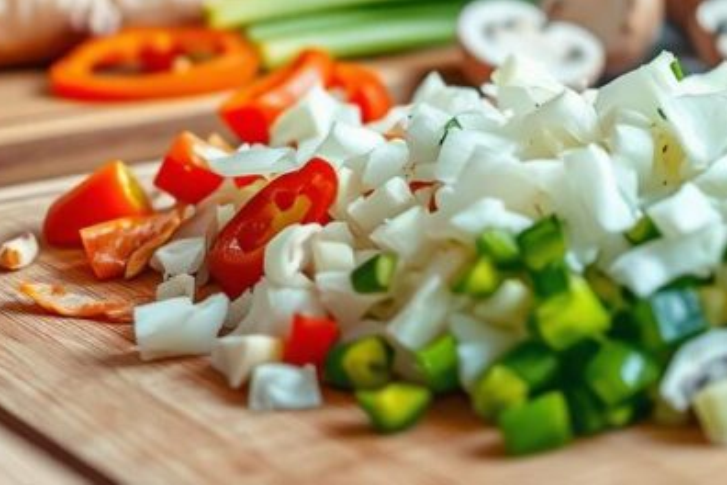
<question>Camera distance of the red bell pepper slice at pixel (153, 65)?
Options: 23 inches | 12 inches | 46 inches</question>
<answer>46 inches</answer>
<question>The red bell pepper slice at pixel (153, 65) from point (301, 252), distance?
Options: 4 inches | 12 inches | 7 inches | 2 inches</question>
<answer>12 inches</answer>
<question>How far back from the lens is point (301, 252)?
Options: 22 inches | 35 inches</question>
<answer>35 inches</answer>
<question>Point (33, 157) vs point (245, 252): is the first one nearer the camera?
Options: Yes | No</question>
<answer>No</answer>
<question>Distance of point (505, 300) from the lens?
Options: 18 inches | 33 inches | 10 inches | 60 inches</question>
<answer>33 inches</answer>
